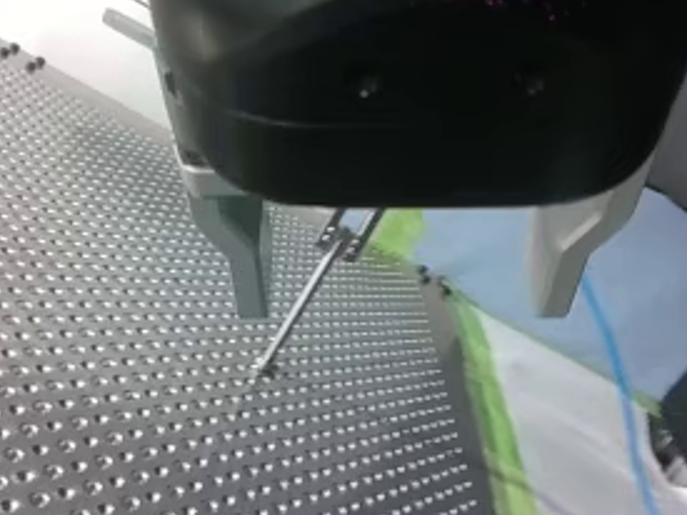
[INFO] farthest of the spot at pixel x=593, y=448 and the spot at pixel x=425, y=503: The spot at pixel x=593, y=448.
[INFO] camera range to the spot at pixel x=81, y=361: 44.7 centimetres.
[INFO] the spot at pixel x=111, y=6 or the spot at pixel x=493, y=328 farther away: The spot at pixel x=111, y=6.
